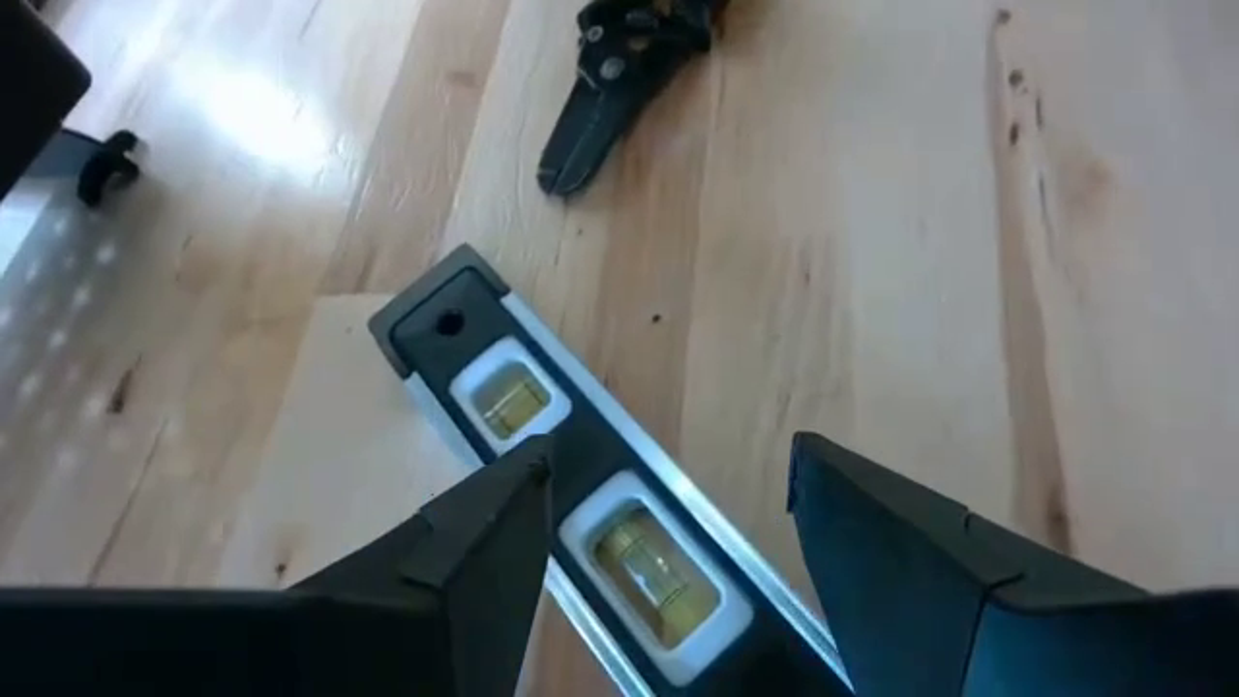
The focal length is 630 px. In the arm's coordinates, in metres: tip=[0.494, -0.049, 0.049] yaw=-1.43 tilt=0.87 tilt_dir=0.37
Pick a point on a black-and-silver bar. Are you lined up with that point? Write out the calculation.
Black-and-silver bar: at (694, 626)
Going straight down, the gripper lands at: (716, 522)
Error right in the picture ≈ -0.006 m
Error up in the picture ≈ -0.022 m
Picture right, in the arm's axes = (cos(yaw), sin(yaw)) = (cos(-1.43), sin(-1.43)) = (0.140, -0.990)
Picture up, in the arm's axes = (-sin(yaw), cos(yaw)) = (0.990, 0.140)
Move = error right * picture right + error up * picture up = -0.006 * (0.140, -0.990) + (-0.022) * (0.990, 0.140) = (-0.023, 0.003) m
Target = tip + move = (0.494, -0.049) + (-0.023, 0.003) = (0.471, -0.046) m
Distance to move = sqrt((-0.023)^2 + 0.003^2) = 0.023 m
Lined up (within 0.02 m)? 0.023 >= 0.02, so no
